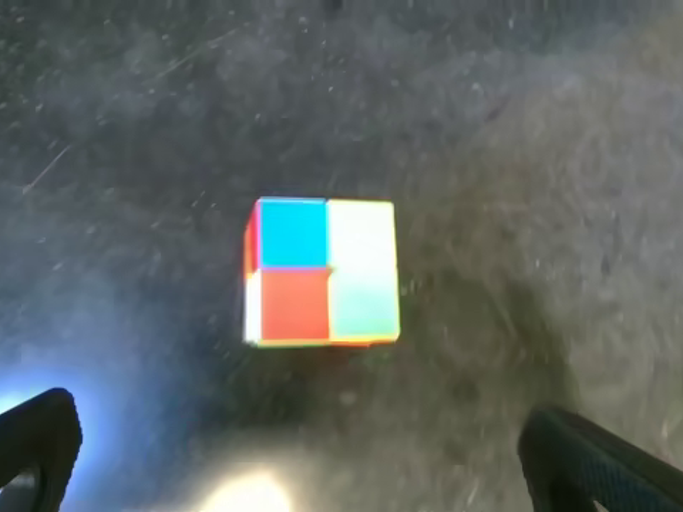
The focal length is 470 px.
The cube at (x=322, y=270) sits 16.2 centimetres from the camera.
The vector from the cube at (x=322, y=270) to the spot at (x=421, y=161) has a length of 10.4 centimetres.
Of the two, the spot at (x=312, y=253) and the spot at (x=421, y=161), the farther is the spot at (x=421, y=161).
Relative to the camera, the spot at (x=468, y=222) sits at a depth of 23.9 centimetres.
The distance between the lens and the spot at (x=682, y=398) is 25.0 centimetres.
Along the camera's viewing axis, the spot at (x=299, y=135) is 22.4 centimetres out.
Seen from the camera, the spot at (x=619, y=160) lies at a depth of 27.1 centimetres.
